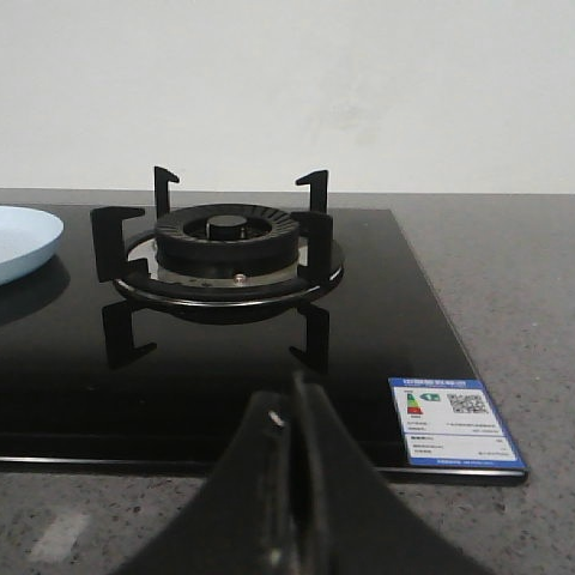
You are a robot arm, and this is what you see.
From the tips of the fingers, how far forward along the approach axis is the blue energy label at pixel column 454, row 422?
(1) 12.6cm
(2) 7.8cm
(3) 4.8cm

1

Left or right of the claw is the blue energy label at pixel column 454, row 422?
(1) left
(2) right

2

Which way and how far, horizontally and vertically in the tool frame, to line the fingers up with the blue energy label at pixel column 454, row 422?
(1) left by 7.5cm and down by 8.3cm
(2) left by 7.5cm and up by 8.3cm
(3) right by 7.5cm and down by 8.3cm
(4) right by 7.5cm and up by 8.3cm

3

